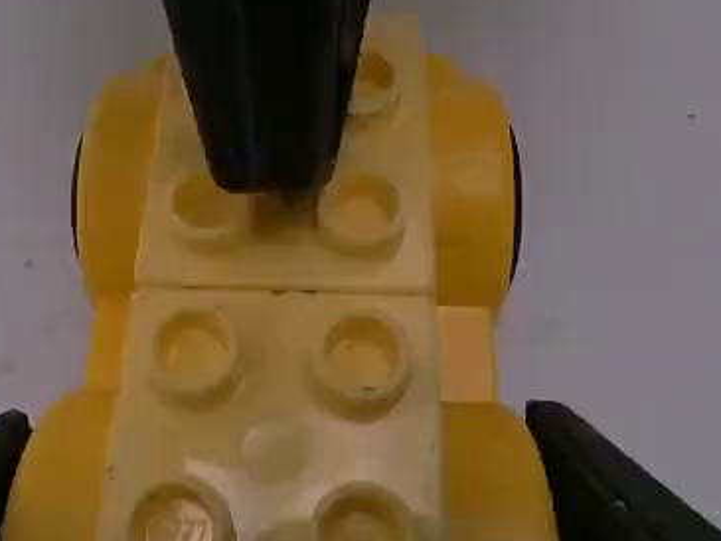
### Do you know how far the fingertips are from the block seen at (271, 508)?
2.6 centimetres

